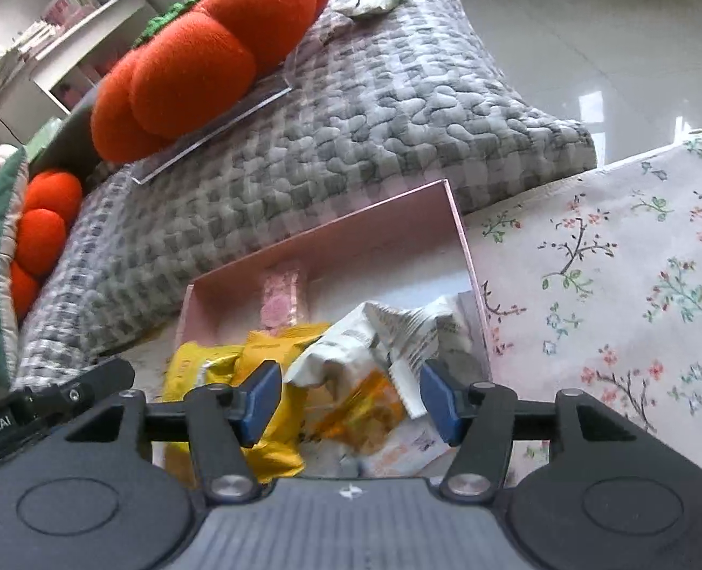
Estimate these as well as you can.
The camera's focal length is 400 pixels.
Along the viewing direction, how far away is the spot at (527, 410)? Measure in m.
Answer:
0.085
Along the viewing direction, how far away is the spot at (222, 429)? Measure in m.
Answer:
0.074
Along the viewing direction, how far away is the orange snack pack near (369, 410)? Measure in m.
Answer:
0.204
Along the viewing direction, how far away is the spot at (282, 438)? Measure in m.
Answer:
0.225
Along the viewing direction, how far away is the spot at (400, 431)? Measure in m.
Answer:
0.206
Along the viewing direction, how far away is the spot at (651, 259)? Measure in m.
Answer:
0.216
